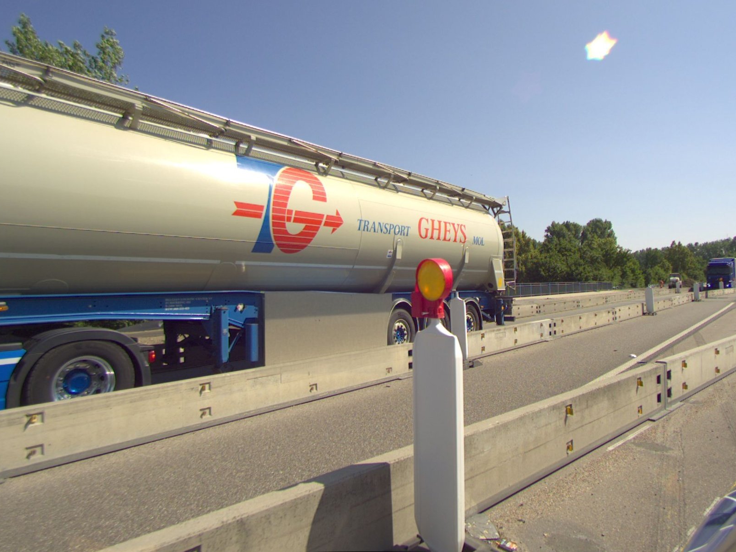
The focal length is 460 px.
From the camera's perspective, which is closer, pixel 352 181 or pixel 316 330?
pixel 316 330

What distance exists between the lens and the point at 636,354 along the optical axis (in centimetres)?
874

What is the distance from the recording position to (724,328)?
1310 centimetres

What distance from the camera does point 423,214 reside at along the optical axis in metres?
9.61

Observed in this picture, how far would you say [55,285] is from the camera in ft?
17.0

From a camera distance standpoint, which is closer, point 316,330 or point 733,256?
point 316,330

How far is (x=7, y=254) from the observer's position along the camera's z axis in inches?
182

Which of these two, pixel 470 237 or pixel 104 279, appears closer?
pixel 104 279

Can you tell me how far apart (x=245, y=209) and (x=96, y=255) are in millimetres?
1953

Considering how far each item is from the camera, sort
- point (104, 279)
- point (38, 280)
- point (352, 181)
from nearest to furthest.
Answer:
point (38, 280)
point (104, 279)
point (352, 181)

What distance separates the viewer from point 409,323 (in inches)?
359

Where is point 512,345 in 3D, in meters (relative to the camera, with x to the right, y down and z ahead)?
(3.22, 1.49, 10.14)

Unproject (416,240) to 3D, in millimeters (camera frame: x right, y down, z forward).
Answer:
(995, -697, 9400)

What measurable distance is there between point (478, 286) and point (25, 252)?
10346 millimetres

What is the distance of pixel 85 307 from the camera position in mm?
5432

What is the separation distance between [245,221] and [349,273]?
2.52 meters

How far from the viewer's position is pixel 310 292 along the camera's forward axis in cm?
824

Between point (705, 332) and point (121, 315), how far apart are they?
1373 centimetres

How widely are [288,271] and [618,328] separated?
1137 cm

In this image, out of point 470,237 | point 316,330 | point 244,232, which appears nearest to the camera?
point 244,232

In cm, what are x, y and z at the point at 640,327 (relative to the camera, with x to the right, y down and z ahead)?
(833, 152, 1391)

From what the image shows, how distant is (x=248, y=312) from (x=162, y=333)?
126 cm

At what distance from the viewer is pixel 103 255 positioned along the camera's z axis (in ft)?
17.3
